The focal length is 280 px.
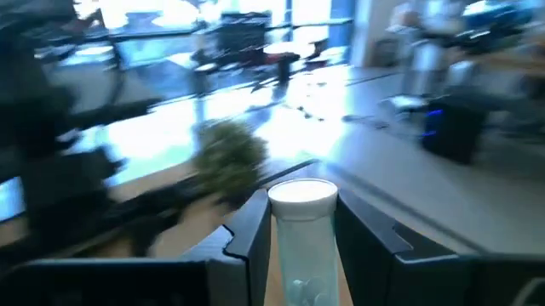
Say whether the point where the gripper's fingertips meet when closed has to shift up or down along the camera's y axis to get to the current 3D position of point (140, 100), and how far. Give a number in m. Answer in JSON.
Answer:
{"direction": "up", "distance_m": 0.189}

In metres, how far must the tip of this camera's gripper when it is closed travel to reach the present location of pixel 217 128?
0.466

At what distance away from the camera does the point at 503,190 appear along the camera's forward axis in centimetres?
206.8

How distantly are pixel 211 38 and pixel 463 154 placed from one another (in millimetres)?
2674

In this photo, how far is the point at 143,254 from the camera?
0.530 meters

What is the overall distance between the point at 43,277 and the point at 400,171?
246.3cm

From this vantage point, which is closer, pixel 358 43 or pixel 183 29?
pixel 183 29

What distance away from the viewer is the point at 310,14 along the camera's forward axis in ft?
13.910

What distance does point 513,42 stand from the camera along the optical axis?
2408 millimetres

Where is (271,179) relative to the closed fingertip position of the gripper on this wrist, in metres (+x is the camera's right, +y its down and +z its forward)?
(-0.025, 0.040, 0.494)

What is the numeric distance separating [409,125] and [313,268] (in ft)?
10.851

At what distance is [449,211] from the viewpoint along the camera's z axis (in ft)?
6.085

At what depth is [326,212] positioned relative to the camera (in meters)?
0.094

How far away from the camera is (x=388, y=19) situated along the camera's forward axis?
4.764 m

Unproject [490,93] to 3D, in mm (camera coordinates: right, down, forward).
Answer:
(1910, -535, 2465)

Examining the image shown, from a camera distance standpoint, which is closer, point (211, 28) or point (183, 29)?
point (211, 28)

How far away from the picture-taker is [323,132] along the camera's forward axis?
287.3 cm

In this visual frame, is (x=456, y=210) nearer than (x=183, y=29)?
Yes

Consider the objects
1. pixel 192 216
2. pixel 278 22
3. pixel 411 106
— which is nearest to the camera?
pixel 192 216

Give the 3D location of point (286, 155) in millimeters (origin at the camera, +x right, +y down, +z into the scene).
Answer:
(77, 17, 2467)

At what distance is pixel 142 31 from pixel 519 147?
4035 millimetres

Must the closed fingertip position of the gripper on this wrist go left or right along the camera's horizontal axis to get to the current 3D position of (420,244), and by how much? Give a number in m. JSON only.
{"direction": "right", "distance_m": 0.023}

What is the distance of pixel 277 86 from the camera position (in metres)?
3.842

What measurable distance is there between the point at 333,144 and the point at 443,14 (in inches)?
73.59

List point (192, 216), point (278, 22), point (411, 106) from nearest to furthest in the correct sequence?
point (192, 216) < point (411, 106) < point (278, 22)

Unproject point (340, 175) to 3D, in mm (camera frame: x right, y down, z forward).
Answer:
(496, 179, 2208)

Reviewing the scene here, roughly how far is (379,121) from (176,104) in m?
2.385
